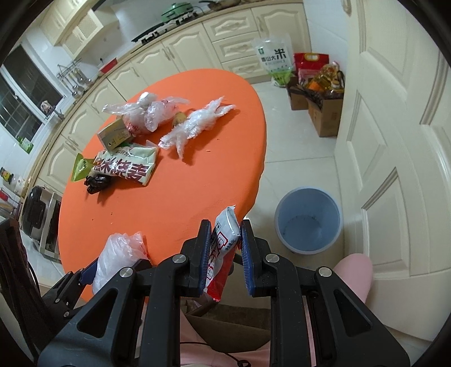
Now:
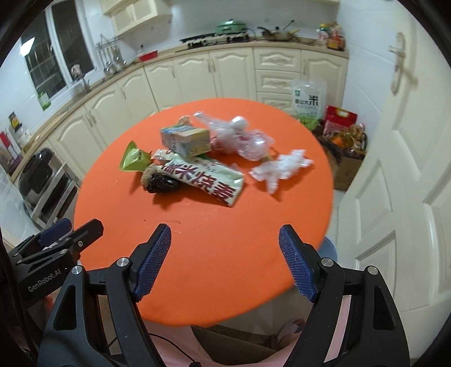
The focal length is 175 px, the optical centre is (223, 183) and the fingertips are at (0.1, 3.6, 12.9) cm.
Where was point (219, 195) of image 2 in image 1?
[133, 177]
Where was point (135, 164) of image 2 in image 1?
[82, 172]
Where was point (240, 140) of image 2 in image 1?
[146, 115]
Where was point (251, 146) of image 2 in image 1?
[151, 116]
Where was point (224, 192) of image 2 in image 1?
[138, 172]
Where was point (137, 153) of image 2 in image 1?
[82, 162]
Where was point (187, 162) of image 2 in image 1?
[111, 155]
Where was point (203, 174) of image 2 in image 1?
[120, 162]
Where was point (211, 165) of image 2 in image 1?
[128, 150]
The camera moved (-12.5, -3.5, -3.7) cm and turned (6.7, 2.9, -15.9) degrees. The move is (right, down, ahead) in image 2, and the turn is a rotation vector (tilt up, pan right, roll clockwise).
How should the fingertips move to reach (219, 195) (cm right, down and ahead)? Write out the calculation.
Match in image 1: (133, 177)
Lens distortion: too large to triangulate
Estimated depth ~ 25.0 cm
Right of the camera = (x - centre x) * depth / focal length = (219 - 223) * 25.0 / 175 = -0.6 cm
Down from the camera = (y - centre y) * depth / focal length = (195 - 183) * 25.0 / 175 = 1.7 cm
Offset = (right, down, depth) - fingertips = (-0.6, 1.7, 25.0) - (0.1, 3.6, 12.9) = (-0.7, -1.9, 12.1) cm
Between the fingers? no
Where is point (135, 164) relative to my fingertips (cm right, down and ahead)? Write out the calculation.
Match in image 1: (82, 172)
Lens distortion: too large to triangulate
Estimated depth ~ 30.2 cm
Right of the camera ~ -16.7 cm
Down from the camera ~ -3.5 cm
Offset = (right, down, depth) - fingertips = (-16.7, -3.5, 30.2) - (0.1, 3.6, 12.9) = (-16.8, -7.1, 17.3) cm
Between the fingers? no
